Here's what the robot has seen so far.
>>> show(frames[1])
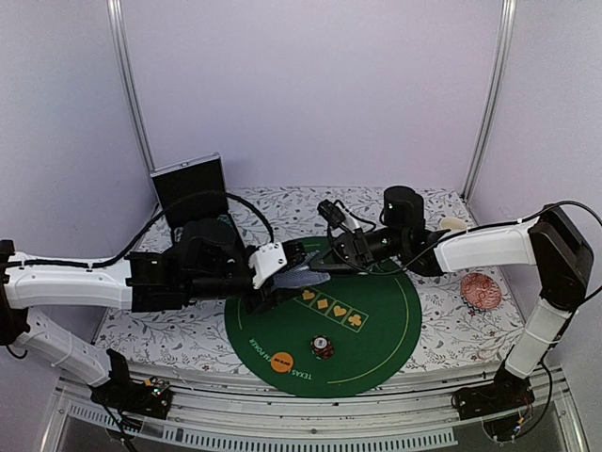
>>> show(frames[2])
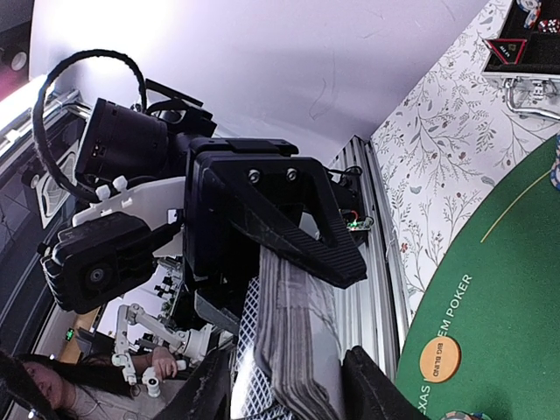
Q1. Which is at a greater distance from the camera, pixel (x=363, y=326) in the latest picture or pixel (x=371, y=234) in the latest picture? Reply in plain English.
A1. Pixel (x=371, y=234) in the latest picture, it's more distant.

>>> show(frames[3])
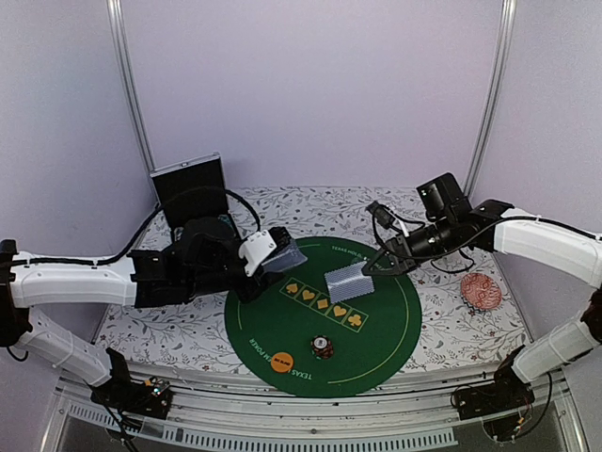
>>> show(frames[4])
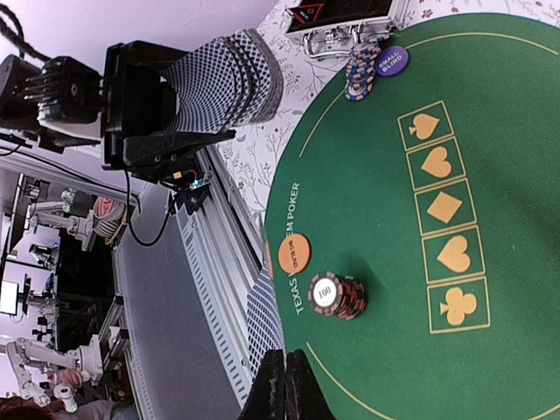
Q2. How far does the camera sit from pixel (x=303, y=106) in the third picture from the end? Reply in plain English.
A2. It's roughly 26.1 in from the lens.

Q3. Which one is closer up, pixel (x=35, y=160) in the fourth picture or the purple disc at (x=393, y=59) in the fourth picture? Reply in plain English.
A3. The purple disc at (x=393, y=59) in the fourth picture, it seems.

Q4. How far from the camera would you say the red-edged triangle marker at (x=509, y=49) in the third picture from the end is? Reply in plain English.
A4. It's about 10.9 in away.

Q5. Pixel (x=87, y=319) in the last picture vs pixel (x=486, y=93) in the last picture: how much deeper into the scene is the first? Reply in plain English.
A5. Looks like 108.4 in.

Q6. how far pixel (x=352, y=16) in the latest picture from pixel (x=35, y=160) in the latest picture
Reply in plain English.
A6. About 31.1 in, straight-line.

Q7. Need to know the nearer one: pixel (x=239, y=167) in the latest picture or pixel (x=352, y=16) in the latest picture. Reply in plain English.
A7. Pixel (x=352, y=16) in the latest picture sits closer.

